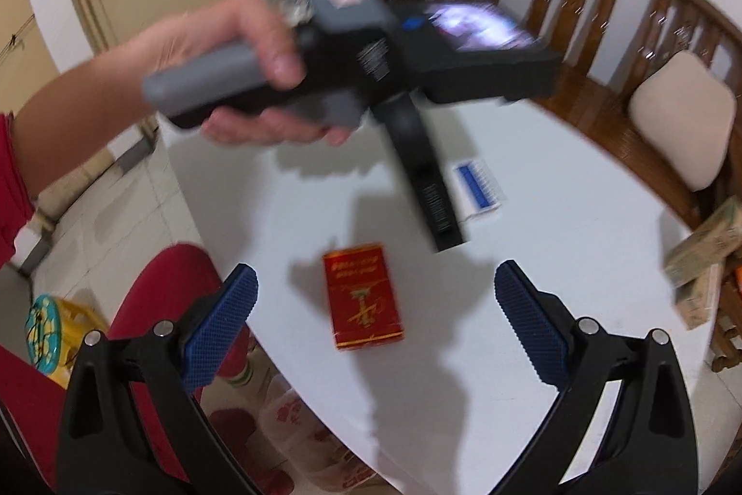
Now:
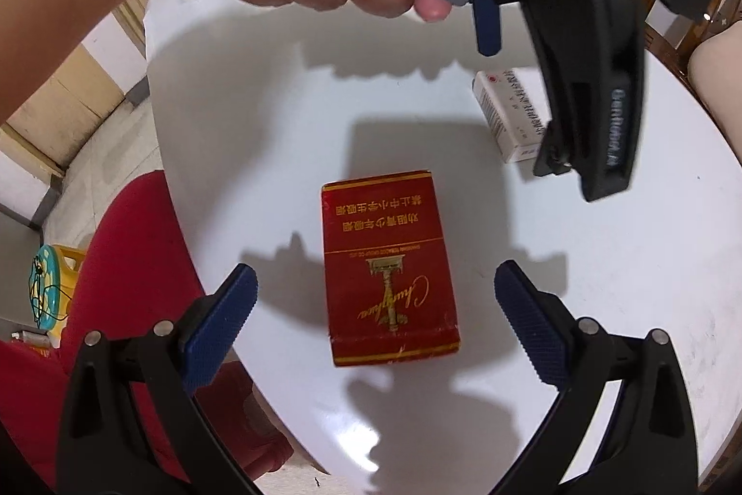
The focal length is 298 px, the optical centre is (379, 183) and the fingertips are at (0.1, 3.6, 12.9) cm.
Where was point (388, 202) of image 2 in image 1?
[359, 261]
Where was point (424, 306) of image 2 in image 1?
[382, 313]
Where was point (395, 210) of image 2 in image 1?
[363, 265]
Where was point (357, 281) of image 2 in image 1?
[346, 302]
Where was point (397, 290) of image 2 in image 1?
[367, 305]
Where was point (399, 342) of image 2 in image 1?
[370, 333]
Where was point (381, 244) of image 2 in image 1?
[357, 283]
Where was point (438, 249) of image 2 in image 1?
[387, 284]
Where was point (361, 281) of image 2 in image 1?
[348, 302]
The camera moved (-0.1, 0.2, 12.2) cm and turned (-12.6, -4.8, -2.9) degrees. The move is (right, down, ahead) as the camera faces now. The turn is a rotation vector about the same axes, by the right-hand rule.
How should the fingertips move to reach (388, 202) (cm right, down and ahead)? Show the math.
Same point in image 1: (359, 261)
Lens distortion: small
Corrected for the turn = (359, 261) rotated by (12.6, 4.8, 2.9) degrees = (382, 193)
Shift in y = 193 − 202 = -9 px, too small to triangulate
Depth ≈ 13.7 cm
Right of the camera = (x − centre x) × depth / focal length = (388 − 379) × 13.7 / 298 = 0.4 cm
Down from the camera = (y − centre y) × depth / focal length = (202 − 183) × 13.7 / 298 = 0.9 cm
Offset = (right, down, depth) − fingertips = (0.4, 0.9, 13.7) − (0.1, 3.6, 12.9) = (0.3, -2.7, 0.8) cm
Between the fingers? no
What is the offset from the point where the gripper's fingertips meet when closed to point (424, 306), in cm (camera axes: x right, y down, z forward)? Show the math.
Same point in image 1: (382, 313)
Lens distortion: too large to triangulate
Depth ≈ 11.6 cm
Right of the camera ≈ 1.9 cm
Down from the camera ≈ 5.2 cm
Offset = (right, down, depth) − fingertips = (1.9, 5.2, 11.6) − (0.1, 3.6, 12.9) = (1.8, 1.6, -1.3) cm
Between the fingers? maybe
